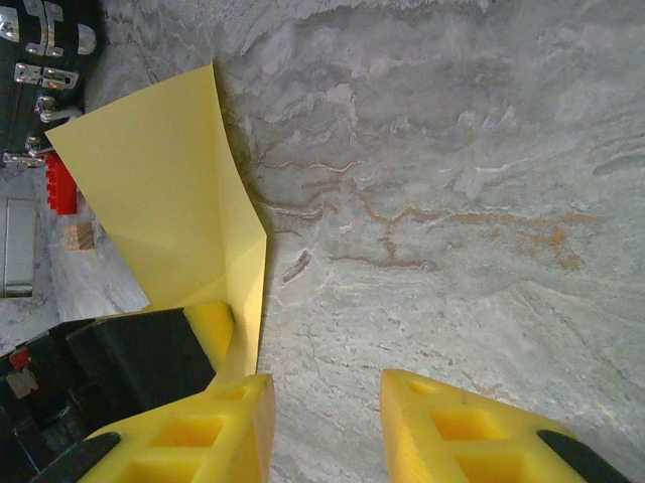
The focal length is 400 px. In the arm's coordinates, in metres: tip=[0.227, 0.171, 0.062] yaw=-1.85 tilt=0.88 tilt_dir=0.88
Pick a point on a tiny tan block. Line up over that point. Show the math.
Tiny tan block: at (79, 235)
Going straight down, the gripper lands at: (440, 337)
Gap right in the picture: about -0.413 m
Gap up in the picture: about 0.005 m
Picture right, in the arm's axes = (cos(yaw), sin(yaw)) = (cos(-1.85), sin(-1.85)) = (-0.276, -0.961)
Picture up, in the arm's axes = (-sin(yaw), cos(yaw)) = (0.961, -0.276)
Move = gap right * picture right + gap up * picture up = -0.413 * (-0.276, -0.961) + 0.005 * (0.961, -0.276) = (0.119, 0.396) m
New position = tip + move = (0.227, 0.171) + (0.119, 0.396) = (0.346, 0.567) m
Length of the move = sqrt(0.119^2 + 0.396^2) = 0.413 m
Lined up already (within 0.02 m)? 0.413 >= 0.02, so no
